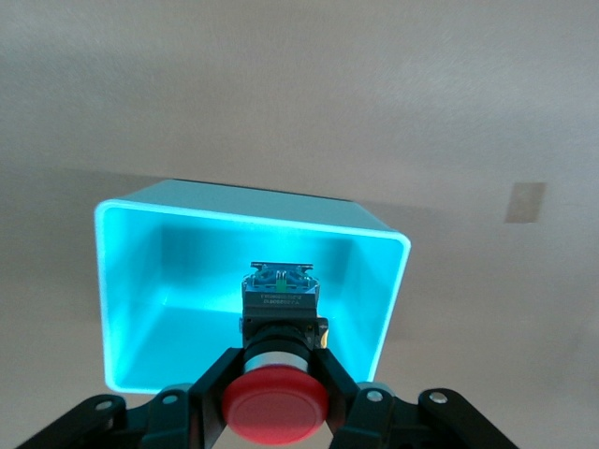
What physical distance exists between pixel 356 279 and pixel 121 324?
0.14m

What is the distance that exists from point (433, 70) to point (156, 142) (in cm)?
17.1

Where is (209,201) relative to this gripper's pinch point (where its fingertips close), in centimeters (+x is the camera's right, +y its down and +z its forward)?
(-3.6, -7.6, 1.6)

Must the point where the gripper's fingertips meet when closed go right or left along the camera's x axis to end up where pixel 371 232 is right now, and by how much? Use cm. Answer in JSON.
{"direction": "right", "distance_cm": 4.3}

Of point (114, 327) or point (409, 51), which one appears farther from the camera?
point (409, 51)

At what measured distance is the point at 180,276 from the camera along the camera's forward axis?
0.818ft

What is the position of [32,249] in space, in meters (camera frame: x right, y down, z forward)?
(-0.177, 0.014, 0.235)

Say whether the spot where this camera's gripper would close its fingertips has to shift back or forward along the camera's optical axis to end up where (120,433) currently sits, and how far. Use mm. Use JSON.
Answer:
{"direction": "back", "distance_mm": 63}

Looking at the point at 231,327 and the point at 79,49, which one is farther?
the point at 231,327

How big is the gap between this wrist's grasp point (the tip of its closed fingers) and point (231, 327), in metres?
0.09

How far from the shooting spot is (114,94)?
206 mm

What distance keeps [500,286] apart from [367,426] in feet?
0.72

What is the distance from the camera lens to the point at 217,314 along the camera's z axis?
0.26 m

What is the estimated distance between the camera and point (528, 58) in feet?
0.71

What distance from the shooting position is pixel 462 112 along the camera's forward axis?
224 mm

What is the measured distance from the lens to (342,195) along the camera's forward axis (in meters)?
0.24

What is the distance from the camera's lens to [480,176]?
0.789 ft

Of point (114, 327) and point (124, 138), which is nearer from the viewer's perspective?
point (114, 327)

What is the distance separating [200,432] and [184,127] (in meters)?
0.17

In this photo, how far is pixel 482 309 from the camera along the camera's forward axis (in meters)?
0.28

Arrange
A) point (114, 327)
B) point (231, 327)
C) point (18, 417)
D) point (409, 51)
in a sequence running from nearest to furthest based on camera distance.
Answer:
point (114, 327)
point (409, 51)
point (231, 327)
point (18, 417)

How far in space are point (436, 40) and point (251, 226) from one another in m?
0.16

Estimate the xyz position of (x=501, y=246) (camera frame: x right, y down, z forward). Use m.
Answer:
(0.144, 0.013, 0.261)

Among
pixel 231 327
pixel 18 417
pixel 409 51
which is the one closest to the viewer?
pixel 409 51

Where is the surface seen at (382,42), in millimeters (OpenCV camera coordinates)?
(46, -107, 207)

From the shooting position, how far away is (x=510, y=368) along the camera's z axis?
30.4 centimetres

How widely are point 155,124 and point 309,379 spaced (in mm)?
169
